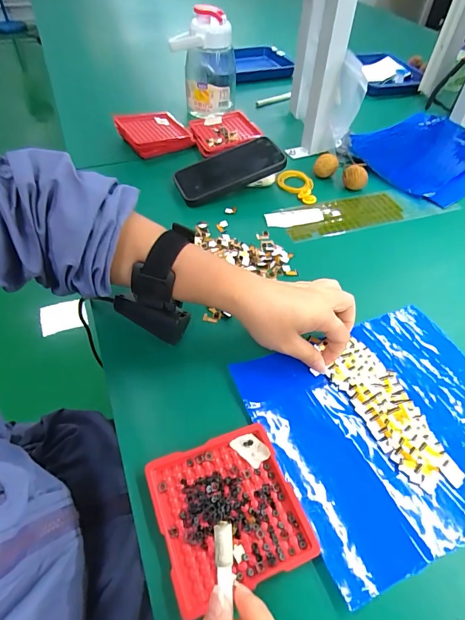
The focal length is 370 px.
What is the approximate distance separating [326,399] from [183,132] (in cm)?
49.5

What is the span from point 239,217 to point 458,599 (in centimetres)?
44.0

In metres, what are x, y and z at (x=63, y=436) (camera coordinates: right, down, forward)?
(-0.170, 0.127, 0.367)

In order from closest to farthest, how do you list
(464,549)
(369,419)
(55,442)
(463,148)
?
(464,549) < (369,419) < (55,442) < (463,148)

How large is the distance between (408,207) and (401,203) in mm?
12

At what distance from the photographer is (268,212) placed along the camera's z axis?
516mm

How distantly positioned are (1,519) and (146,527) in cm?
9.1

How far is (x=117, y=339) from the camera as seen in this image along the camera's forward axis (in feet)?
1.226

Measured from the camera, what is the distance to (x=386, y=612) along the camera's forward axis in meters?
0.239

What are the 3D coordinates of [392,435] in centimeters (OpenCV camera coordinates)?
(13.6, 10.7, 31.4)

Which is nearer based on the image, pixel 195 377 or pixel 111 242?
pixel 111 242

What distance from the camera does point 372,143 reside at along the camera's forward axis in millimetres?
619

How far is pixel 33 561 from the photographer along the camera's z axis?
0.809 ft

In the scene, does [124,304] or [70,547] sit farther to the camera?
[124,304]

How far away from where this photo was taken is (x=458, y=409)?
333mm

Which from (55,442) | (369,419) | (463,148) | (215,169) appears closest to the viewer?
(369,419)

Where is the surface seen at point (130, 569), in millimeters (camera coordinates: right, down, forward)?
(-86, 219, 309)

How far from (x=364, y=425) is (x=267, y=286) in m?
0.148

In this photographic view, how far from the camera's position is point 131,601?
299mm

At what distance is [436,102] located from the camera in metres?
0.793

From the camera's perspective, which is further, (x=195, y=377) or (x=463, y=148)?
(x=463, y=148)

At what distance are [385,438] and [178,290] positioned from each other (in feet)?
0.708

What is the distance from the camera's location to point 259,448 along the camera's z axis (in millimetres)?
300
